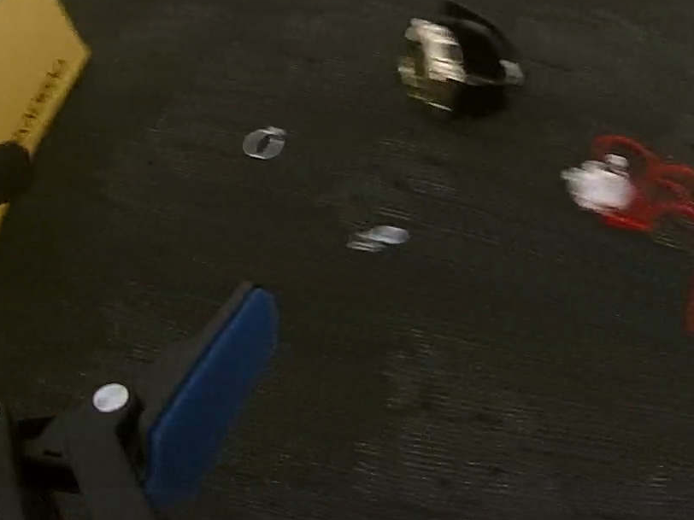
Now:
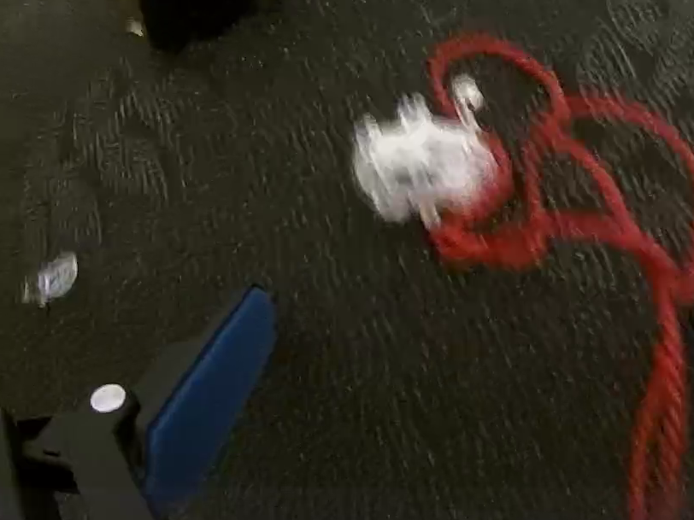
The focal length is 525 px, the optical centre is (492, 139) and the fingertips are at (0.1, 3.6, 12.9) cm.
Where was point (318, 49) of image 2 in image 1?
[534, 133]
